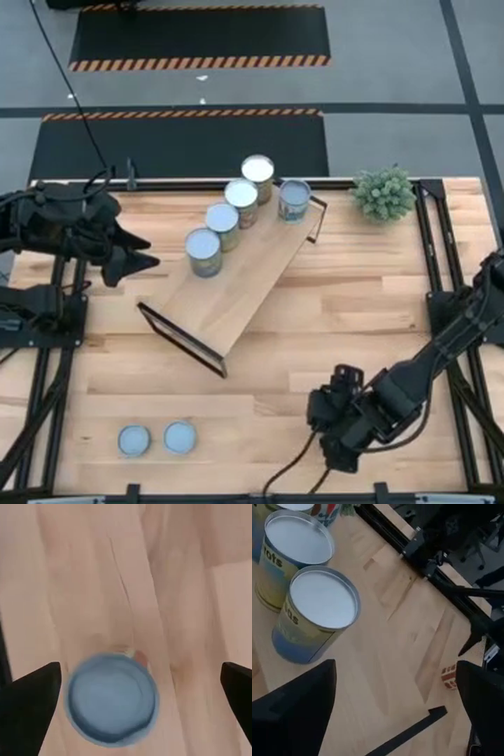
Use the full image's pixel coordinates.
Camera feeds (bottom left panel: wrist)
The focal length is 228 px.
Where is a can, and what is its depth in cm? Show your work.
Location: (111, 699)
Endpoints: (66, 704), (157, 695)
Span in pixels = √((157 - 66)² + (704 - 695)²) = 91 px
Actual span ≈ 6.2 cm
Distance from the camera = focal length × actual span / span in pixels = 228 × 6.2 / 91 = 15.5 cm
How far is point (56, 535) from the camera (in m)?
0.213
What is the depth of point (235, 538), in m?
0.196
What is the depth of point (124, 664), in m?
0.152
